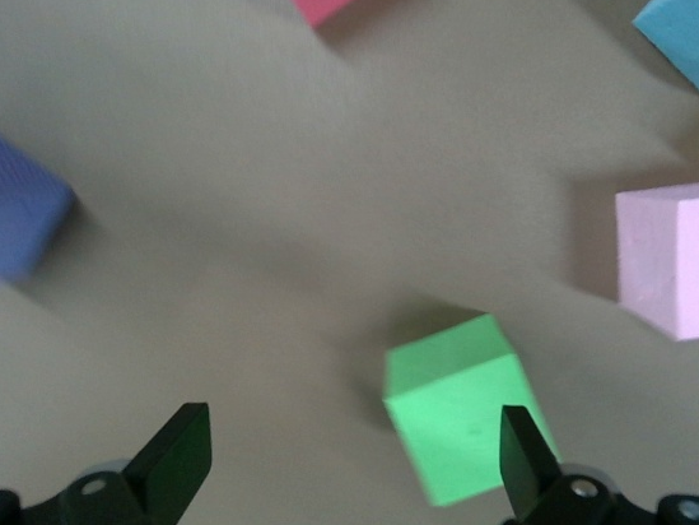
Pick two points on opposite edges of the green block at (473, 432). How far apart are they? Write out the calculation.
Real size ≈ 7.9 cm
Opposite edges: (433, 335), (496, 487)
Apparent size = √((496 - 433)² + (487 - 335)²) = 165 px
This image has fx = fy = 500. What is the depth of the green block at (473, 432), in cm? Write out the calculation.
Distance = focal length × real size / apparent size = 500 × 7.9 / 165 = 23.9 cm
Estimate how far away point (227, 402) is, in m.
0.289
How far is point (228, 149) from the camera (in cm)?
26.5
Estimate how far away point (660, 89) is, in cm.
25.3
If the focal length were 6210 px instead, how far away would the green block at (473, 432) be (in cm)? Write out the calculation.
Distance = focal length × real size / apparent size = 6210 × 7.9 / 165 = 297.3 cm
